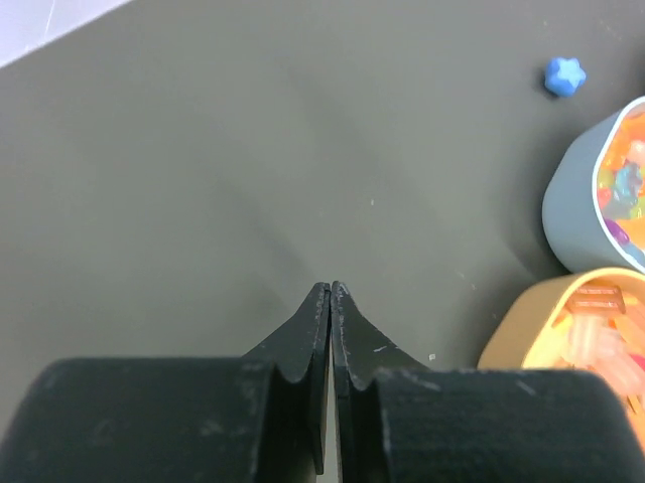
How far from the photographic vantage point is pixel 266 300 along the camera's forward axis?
18.8cm

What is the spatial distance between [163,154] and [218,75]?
52 millimetres

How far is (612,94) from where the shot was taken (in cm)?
25.1

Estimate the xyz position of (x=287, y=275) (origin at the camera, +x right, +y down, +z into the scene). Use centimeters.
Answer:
(-1.9, 1.6, 19.2)

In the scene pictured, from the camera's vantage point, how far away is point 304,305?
0.118m

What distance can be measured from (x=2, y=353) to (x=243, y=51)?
0.183 meters

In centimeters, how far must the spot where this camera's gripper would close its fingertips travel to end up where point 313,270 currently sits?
4.6

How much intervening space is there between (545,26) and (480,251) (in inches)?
6.39

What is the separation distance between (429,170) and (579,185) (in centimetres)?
7.3

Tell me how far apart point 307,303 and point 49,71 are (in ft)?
0.599

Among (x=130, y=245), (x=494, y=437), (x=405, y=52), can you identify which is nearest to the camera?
(x=494, y=437)

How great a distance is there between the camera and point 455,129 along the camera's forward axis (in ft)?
0.739

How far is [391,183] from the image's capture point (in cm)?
21.1

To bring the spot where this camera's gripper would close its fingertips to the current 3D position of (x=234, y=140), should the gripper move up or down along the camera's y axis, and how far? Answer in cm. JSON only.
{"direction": "up", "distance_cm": 7.1}

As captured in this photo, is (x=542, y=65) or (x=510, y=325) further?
(x=542, y=65)

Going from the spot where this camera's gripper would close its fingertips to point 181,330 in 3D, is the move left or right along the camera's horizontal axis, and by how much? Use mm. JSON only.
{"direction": "left", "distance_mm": 67}

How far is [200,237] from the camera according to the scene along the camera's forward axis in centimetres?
18.8

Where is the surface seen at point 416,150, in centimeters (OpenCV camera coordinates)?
(4.9, -5.1, 21.8)

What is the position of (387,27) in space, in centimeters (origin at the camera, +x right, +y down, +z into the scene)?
(3.5, -12.8, 23.2)

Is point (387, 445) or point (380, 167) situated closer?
point (387, 445)

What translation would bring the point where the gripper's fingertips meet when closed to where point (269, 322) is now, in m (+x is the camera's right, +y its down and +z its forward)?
(-0.028, 0.019, 0.036)

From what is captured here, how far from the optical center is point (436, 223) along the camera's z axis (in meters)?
0.211

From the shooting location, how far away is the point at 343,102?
0.711ft

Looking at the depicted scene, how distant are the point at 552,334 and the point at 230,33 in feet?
0.736

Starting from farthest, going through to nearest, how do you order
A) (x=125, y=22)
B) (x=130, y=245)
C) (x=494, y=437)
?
(x=125, y=22)
(x=130, y=245)
(x=494, y=437)

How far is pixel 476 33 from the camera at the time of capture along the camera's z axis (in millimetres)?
242

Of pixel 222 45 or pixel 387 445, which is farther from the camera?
pixel 222 45
